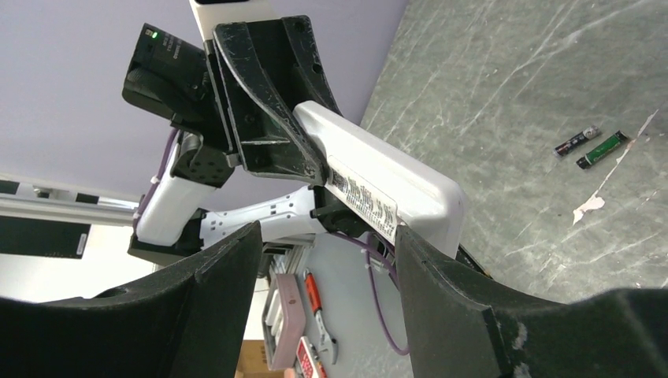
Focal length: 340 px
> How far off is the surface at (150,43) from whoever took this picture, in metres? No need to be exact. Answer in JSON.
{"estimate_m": 0.27}
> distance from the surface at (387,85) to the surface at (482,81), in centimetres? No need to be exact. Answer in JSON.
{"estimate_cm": 26}
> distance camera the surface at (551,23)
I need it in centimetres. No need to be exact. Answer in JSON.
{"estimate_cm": 38}
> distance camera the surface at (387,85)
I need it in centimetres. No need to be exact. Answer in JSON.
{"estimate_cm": 69}
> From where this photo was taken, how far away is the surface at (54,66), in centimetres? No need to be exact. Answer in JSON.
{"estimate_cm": 61}
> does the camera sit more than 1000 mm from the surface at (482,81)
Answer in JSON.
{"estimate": false}
